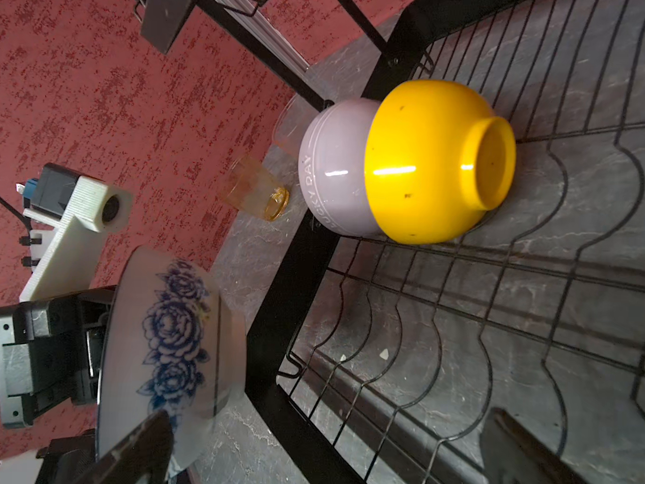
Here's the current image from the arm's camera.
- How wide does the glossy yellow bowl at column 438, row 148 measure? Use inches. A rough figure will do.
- 4 in or so.
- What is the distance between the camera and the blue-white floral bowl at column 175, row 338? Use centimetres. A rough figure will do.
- Approximately 13 cm.
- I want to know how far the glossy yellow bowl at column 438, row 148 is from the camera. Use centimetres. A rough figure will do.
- Maybe 18 cm.
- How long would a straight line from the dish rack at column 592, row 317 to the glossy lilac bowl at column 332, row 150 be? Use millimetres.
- I get 191 mm.
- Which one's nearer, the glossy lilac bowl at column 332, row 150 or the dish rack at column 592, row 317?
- The dish rack is in front.
